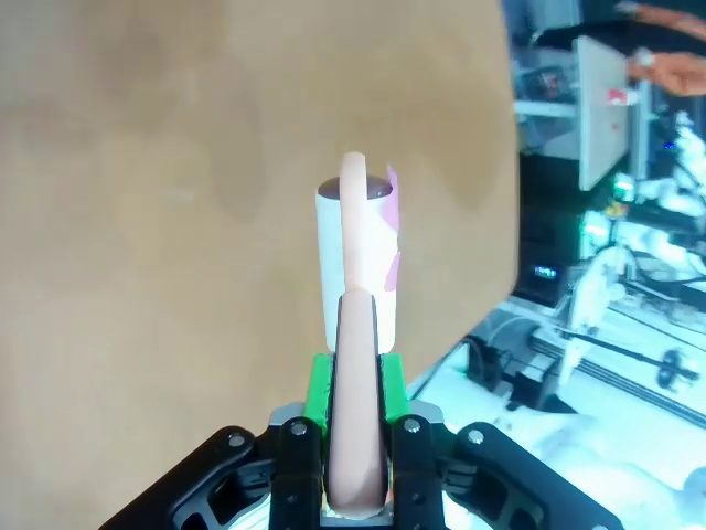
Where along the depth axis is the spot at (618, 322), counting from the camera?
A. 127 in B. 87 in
A.
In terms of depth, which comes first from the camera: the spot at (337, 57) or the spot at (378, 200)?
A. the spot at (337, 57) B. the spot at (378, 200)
B.
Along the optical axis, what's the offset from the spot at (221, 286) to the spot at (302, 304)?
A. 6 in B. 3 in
B.
